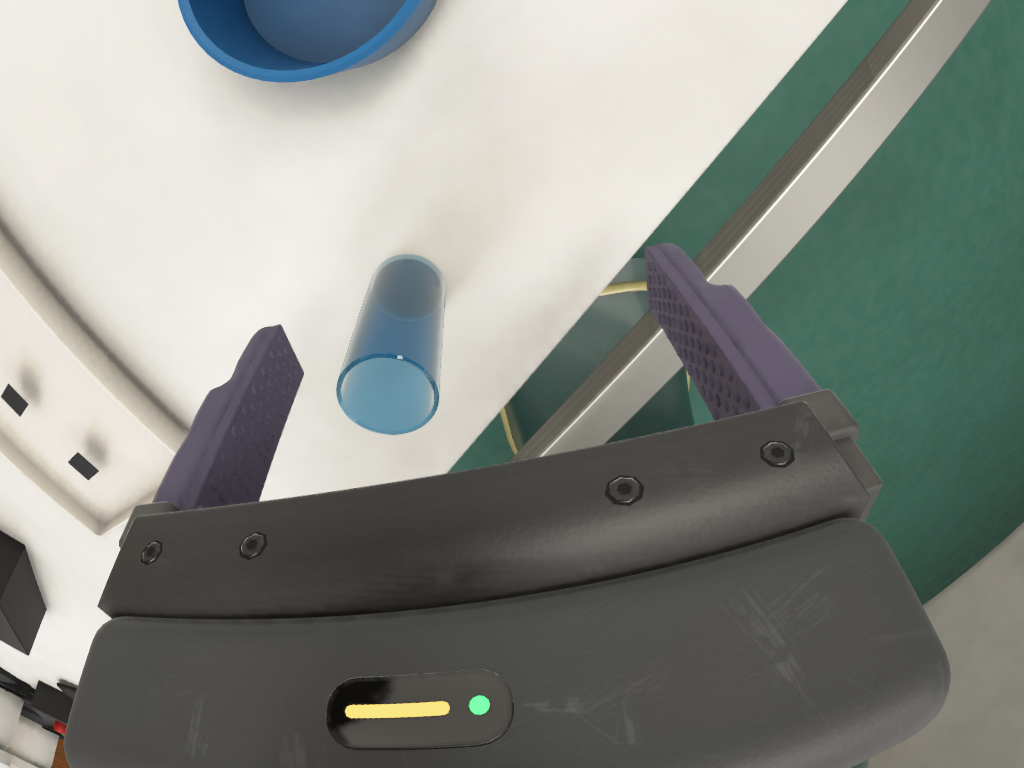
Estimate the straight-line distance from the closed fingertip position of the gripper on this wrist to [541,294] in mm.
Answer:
75

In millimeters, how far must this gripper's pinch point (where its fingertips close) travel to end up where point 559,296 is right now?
79

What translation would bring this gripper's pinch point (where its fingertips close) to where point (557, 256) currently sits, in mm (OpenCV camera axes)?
(33, -31, 57)

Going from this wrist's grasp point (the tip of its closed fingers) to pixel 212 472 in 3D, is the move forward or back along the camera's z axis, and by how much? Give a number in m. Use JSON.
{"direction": "back", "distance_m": 0.052}

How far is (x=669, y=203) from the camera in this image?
0.641 feet

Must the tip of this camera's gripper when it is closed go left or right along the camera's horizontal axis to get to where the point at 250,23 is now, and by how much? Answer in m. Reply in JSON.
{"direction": "left", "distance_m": 0.077}

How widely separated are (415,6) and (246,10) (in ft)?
0.258

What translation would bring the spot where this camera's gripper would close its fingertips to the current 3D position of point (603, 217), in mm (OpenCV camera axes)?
(52, -45, 48)

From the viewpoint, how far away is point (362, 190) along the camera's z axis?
0.183 m

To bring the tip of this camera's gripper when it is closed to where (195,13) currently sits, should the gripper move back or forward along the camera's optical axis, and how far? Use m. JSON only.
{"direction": "back", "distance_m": 0.051}

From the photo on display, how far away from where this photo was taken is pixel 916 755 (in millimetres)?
2286

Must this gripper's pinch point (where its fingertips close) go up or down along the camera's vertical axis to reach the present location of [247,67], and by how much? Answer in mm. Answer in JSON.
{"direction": "up", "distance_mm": 67}

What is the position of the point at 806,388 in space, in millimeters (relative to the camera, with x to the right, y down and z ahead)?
(54, 1, 84)

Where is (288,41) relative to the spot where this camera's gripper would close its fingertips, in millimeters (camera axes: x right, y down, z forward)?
(-64, -99, -9)

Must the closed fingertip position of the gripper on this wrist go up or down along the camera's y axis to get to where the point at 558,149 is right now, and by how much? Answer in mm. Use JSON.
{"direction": "up", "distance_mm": 67}

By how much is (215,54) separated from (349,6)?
55mm

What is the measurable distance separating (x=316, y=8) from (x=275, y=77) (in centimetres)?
4.9

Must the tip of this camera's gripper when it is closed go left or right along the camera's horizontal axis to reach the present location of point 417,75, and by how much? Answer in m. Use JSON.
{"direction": "left", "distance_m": 0.019}

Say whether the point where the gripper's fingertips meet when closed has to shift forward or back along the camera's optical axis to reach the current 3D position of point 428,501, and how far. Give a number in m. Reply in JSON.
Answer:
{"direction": "back", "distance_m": 0.086}

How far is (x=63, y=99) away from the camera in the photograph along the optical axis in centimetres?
13.4
